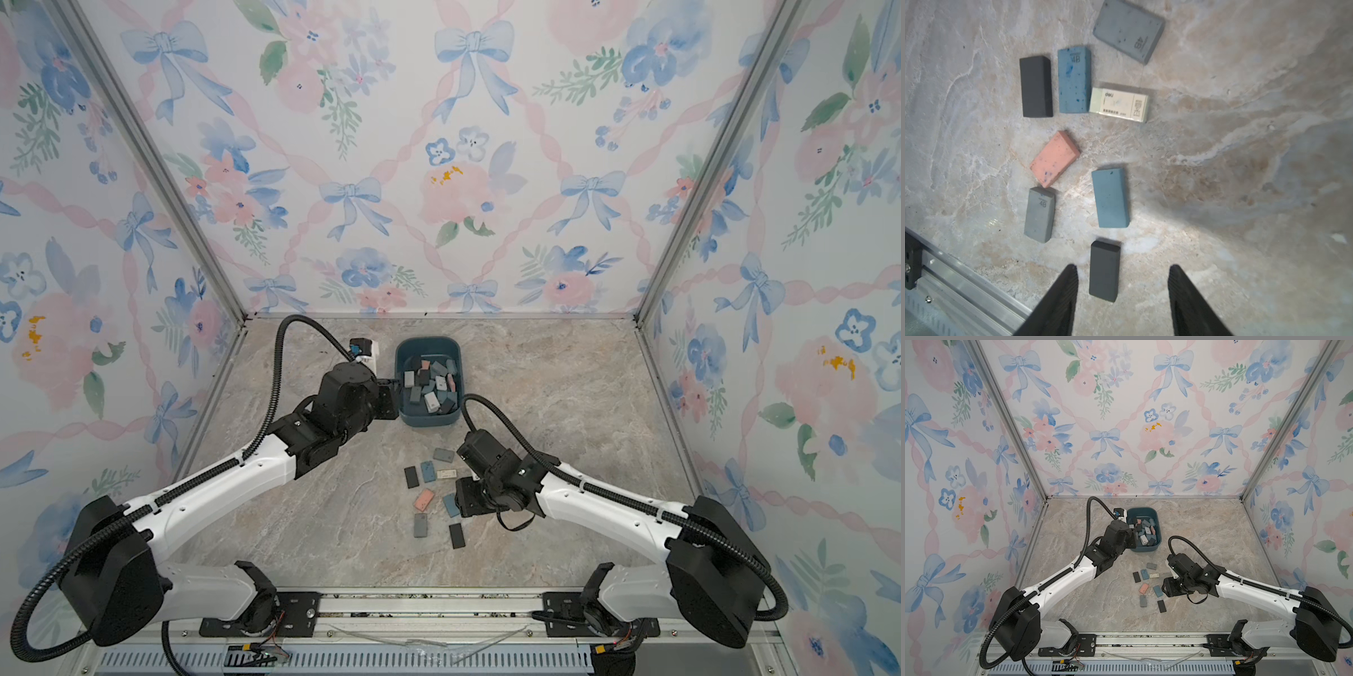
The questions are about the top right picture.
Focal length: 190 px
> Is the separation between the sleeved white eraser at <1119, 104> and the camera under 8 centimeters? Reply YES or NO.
NO
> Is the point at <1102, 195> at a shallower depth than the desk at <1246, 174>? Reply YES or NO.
NO
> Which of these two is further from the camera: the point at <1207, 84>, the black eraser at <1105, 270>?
black eraser at <1105, 270>
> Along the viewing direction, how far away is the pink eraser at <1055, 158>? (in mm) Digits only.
159
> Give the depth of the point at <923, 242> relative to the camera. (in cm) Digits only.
25
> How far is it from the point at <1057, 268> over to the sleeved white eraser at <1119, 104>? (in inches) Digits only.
6
